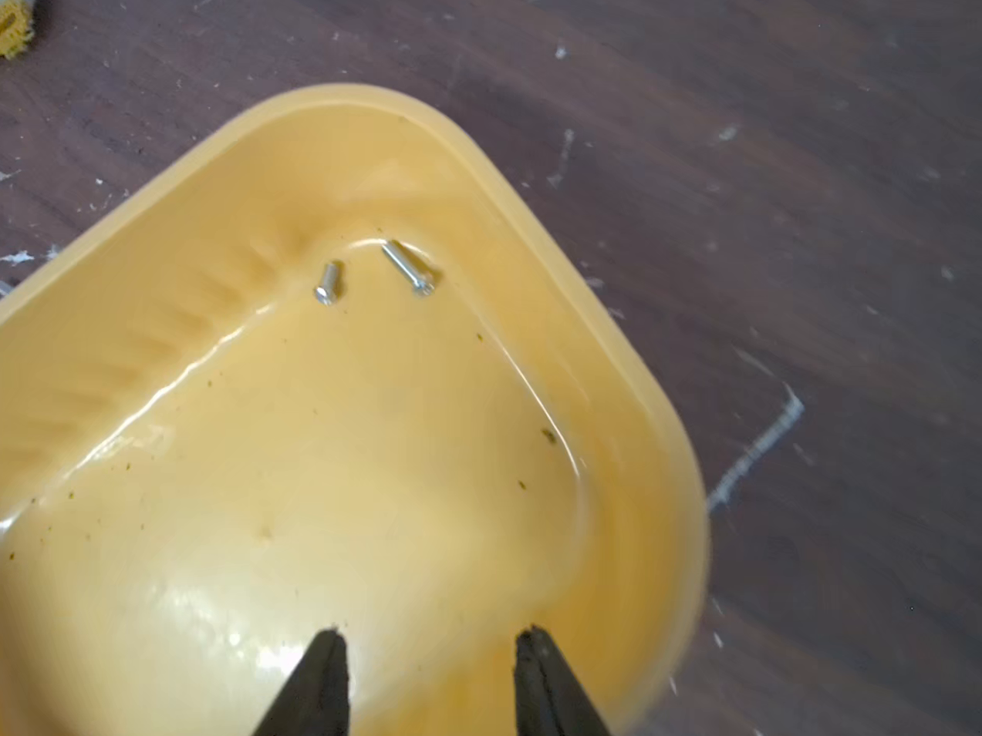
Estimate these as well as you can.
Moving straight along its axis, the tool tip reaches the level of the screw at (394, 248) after 12.8 centimetres.
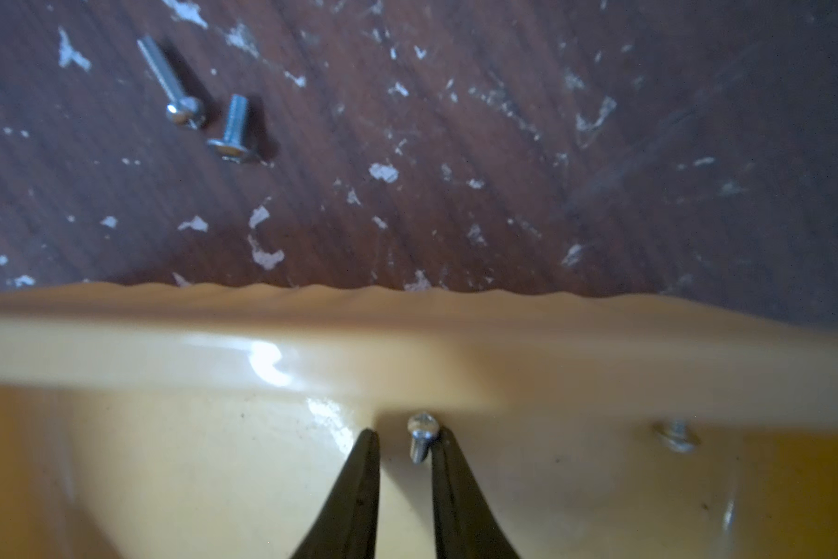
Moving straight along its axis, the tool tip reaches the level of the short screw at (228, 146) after 2.3 centimetres.
